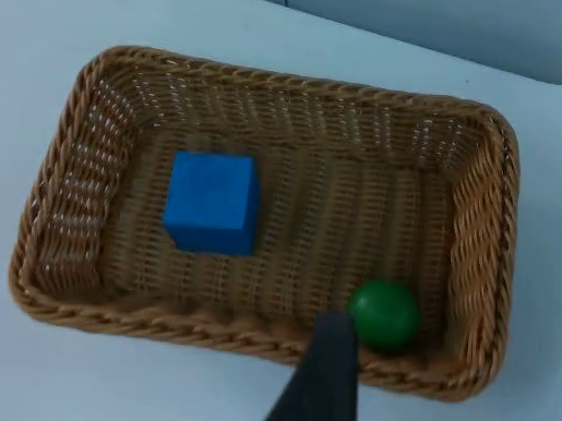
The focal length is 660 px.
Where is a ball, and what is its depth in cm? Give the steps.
Location: (384, 314)
Edges: (374, 280), (398, 349)
Size in pixels = √((398 - 374)² + (349 - 280)²) = 73 px
Physical size ≈ 4.3 cm
Distance = focal length × physical size / size in pixels = 660 × 4.3 / 73 = 38.9 cm
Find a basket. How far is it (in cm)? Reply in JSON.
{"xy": [75, 132], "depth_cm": 43.4}
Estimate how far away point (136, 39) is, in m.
0.546
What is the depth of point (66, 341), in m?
0.440
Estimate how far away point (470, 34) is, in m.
0.552
